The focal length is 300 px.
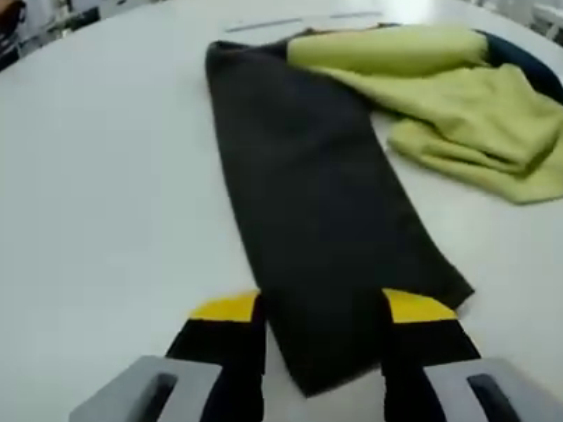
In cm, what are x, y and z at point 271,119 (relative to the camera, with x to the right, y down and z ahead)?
(-0.8, -6.9, 21.7)

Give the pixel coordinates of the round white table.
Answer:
(42, 218)

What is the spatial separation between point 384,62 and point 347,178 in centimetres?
15.2

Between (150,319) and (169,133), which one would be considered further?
(169,133)

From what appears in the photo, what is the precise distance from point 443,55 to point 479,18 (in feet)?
1.439

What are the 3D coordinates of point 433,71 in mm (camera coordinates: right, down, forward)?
(154, -139, 247)

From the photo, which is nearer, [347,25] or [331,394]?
[331,394]

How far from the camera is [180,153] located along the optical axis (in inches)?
8.32

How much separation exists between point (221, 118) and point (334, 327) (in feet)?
0.585

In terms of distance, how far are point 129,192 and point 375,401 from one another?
19.6cm

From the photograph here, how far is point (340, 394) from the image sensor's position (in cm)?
10.5

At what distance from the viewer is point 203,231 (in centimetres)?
16.6

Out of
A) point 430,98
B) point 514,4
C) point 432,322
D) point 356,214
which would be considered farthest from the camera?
point 514,4

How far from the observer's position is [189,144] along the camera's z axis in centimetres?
21.6

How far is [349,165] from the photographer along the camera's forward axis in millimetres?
181

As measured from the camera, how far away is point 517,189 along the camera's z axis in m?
0.149

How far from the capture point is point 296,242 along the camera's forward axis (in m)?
0.153

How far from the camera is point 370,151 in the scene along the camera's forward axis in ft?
0.612
